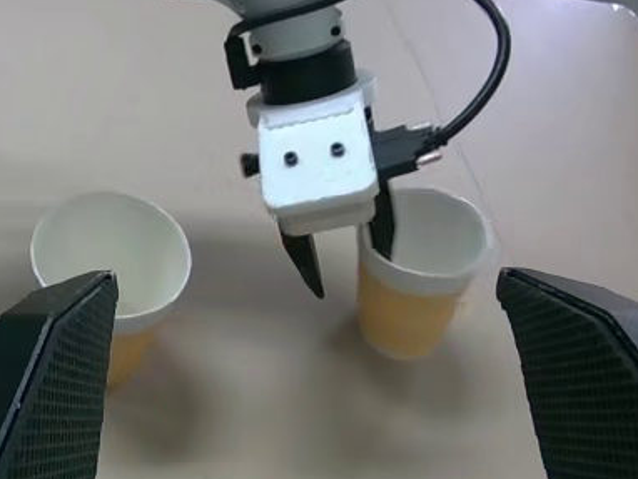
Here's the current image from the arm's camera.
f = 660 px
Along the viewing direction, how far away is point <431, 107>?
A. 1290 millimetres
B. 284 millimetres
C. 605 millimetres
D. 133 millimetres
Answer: C
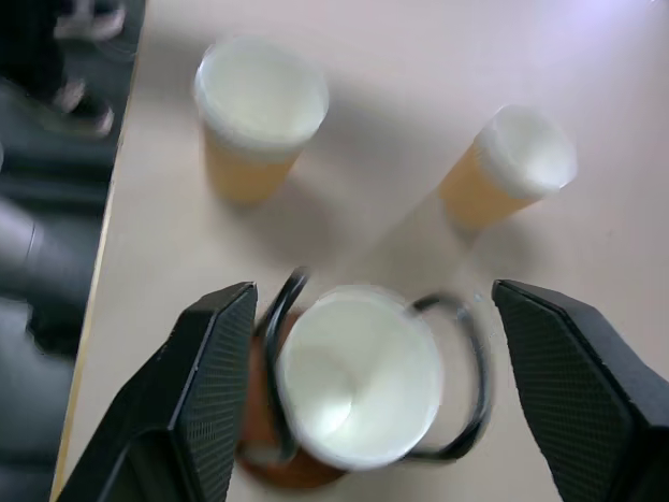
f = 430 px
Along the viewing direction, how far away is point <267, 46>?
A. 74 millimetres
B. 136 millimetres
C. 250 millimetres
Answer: C
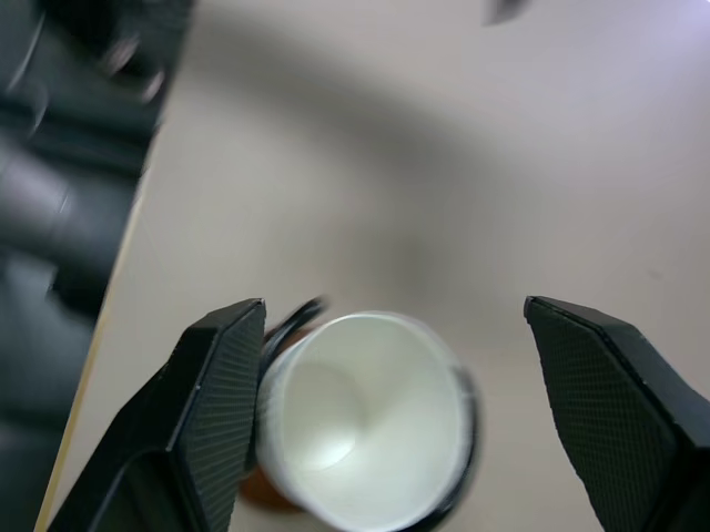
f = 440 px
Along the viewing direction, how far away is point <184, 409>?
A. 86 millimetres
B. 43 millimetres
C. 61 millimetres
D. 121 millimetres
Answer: C
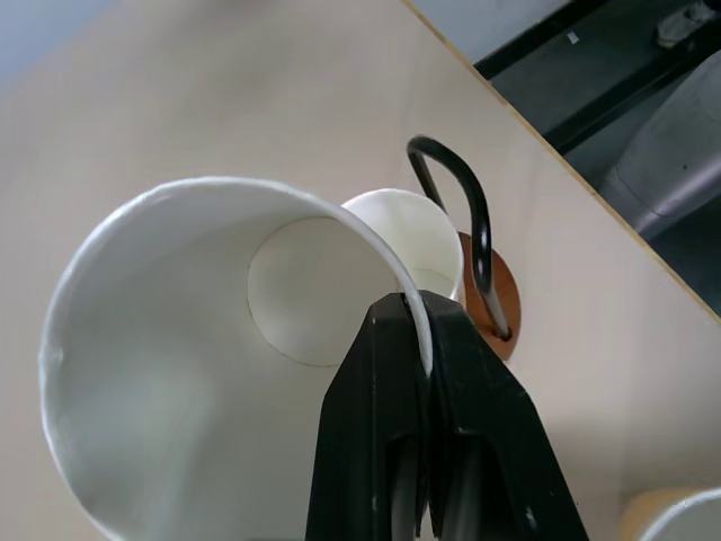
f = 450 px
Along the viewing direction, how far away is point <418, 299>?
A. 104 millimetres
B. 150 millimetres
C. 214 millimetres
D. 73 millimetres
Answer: D
